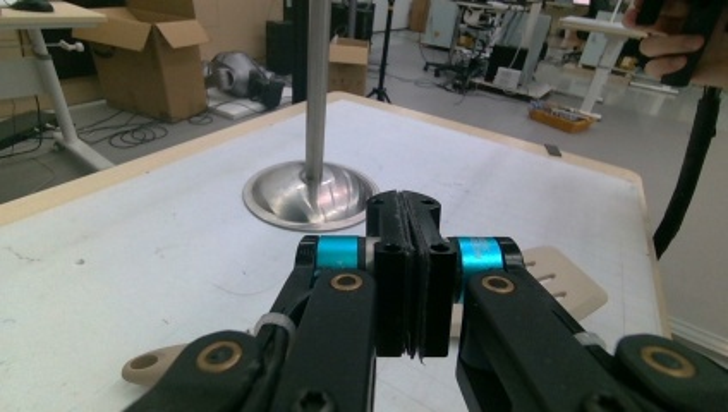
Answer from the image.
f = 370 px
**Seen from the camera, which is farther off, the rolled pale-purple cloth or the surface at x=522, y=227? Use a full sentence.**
I can't tell, because I don't see any rolled pale-purple cloth.

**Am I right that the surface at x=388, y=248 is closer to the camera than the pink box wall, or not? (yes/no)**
I can't find the pink box wall in this picture.

